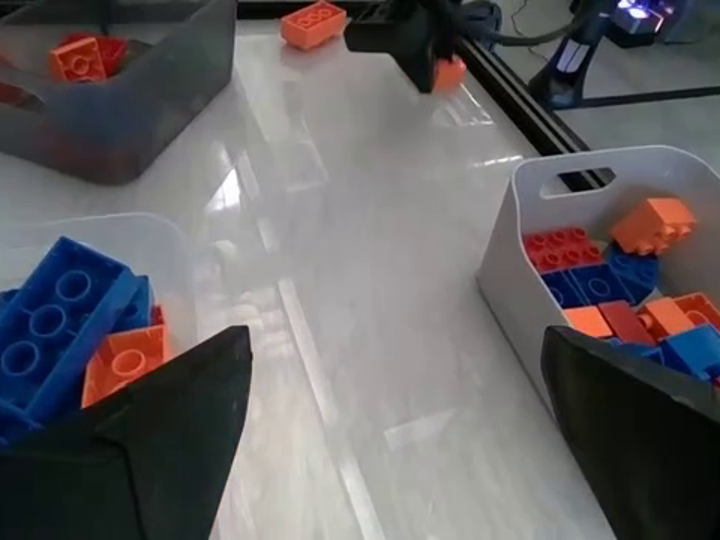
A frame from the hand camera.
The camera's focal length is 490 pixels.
Should the robot move its gripper left or right to line up with the red block at [624, 323]?
Right.
hey, in this photo is the blue block at [24, 362] on the left or right side of the red block at [624, 323]?
Left.
With the gripper camera fixed, should the orange block at [657, 224] be shifted right or left to centre it horizontally?
Left.
In the displayed image, does the orange block at [657, 224] lie down or up relative to the blue block at [24, 362]?
Up.
To drag the red block at [624, 323] across to the orange block at [657, 224], does it go up or down in the image?
Up.
In comparison to the blue block at [24, 362], how is the orange block at [657, 224] placed relative to the camera: farther or closer?
Farther.
